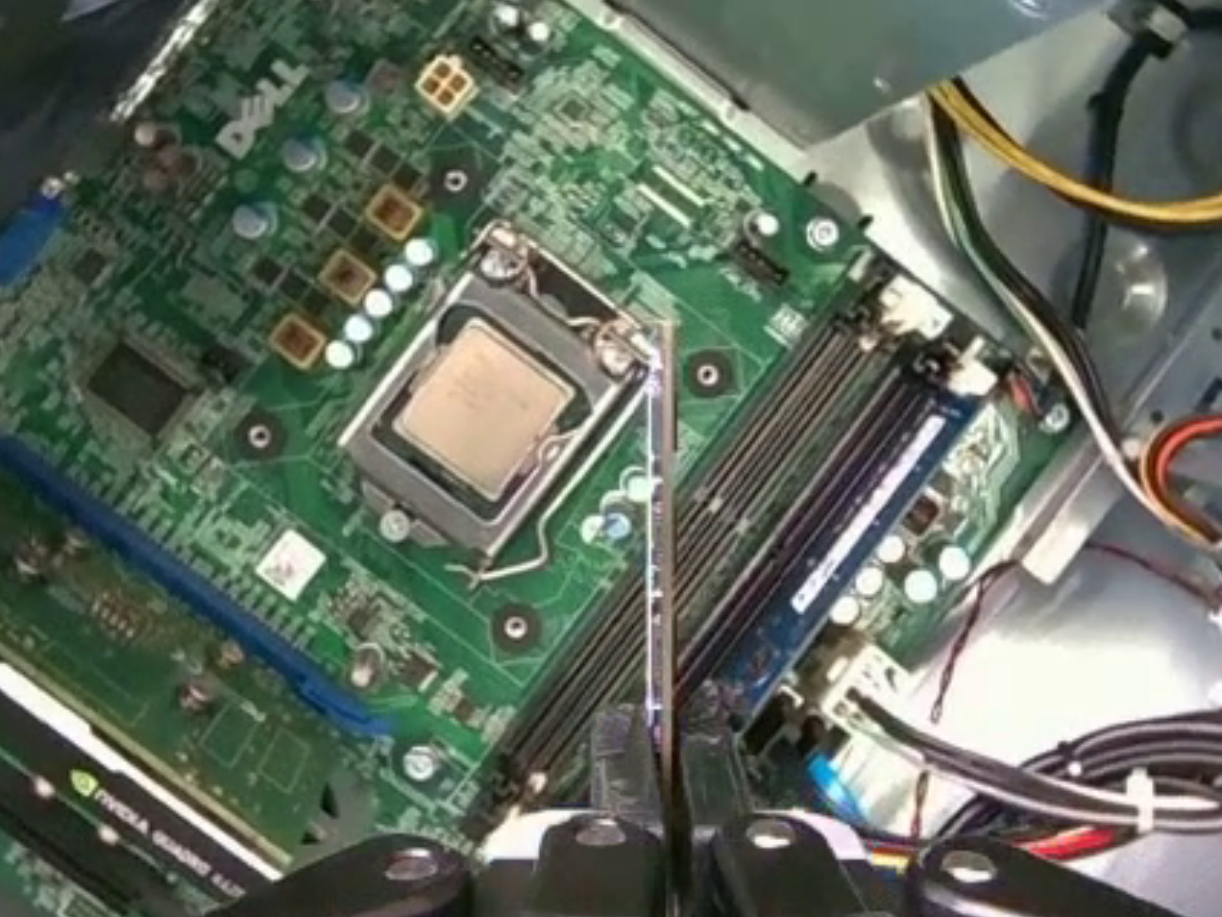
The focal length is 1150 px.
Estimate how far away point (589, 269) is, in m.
0.271
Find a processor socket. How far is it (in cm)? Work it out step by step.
Position in the image: (523, 373)
Endpoints: (417, 520), (586, 286)
Size in the image = √((586 - 417)² + (520 - 286)²) = 289 px
Real size ≈ 6.7 cm
Distance = focal length · real size / size in the image = 1150 · 6.7 / 289 = 26.7 cm
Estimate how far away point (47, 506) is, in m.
0.252
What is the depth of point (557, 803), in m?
0.266
